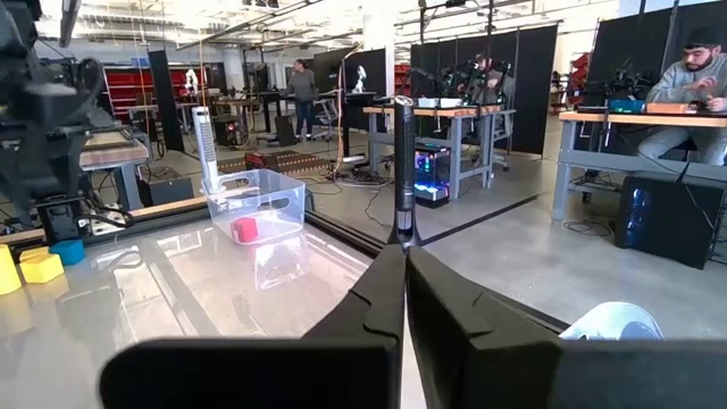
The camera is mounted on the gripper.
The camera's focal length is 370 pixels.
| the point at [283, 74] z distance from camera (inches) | 192 |
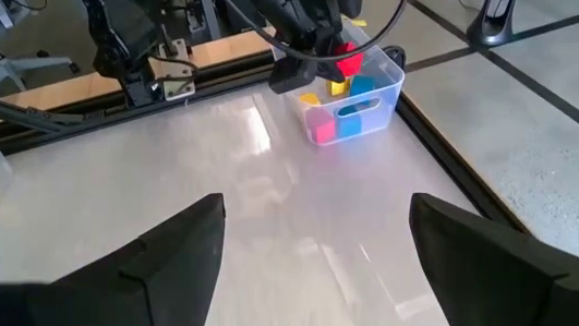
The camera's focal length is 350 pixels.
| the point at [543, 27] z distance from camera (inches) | 83 |
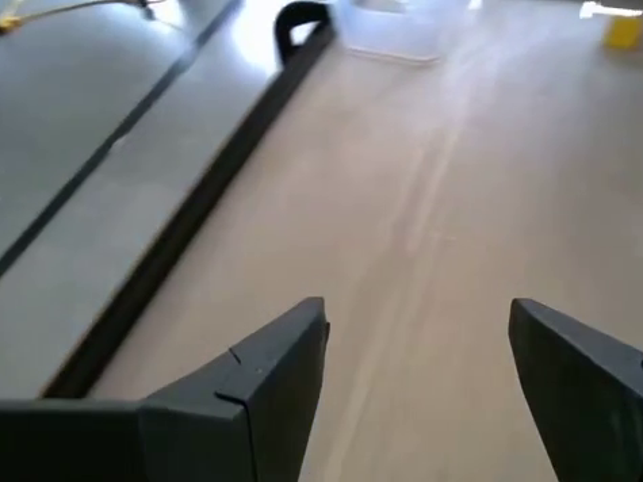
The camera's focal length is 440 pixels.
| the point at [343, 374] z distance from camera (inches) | 12 |
